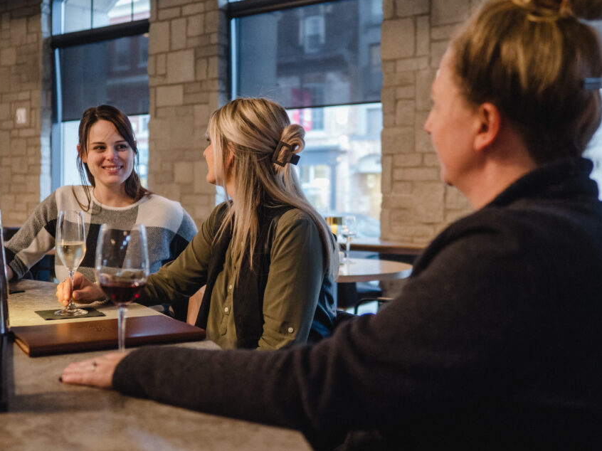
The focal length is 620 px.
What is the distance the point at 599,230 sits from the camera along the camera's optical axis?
83 cm

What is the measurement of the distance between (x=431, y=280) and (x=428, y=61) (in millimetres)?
3964

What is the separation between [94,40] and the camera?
6.46m

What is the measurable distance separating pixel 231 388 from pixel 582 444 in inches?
18.0

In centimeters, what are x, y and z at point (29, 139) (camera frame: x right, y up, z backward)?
(-296, 94, -673)

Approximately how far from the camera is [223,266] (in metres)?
1.86

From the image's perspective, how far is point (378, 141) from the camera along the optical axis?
5.00 m

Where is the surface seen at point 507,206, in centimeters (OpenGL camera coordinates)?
(29, 3, -87)

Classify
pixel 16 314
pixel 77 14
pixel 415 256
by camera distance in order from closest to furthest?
pixel 16 314 → pixel 415 256 → pixel 77 14

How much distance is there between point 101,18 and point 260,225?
216 inches

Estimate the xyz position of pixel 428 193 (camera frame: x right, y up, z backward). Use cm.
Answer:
(93, 24, -450)

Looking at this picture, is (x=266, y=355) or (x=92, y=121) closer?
(x=266, y=355)

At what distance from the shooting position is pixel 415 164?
4.55 m

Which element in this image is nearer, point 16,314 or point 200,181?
point 16,314

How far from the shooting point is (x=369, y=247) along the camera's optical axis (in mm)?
4377

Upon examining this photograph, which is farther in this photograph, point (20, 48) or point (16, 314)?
point (20, 48)

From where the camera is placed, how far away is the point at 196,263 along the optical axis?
1953 mm

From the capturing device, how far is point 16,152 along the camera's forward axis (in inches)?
271

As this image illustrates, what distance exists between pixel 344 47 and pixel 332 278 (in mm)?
3611

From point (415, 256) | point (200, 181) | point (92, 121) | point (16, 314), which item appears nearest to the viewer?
point (16, 314)

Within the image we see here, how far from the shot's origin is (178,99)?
5.66 metres

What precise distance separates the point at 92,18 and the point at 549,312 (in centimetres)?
666

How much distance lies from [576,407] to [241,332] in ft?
3.42
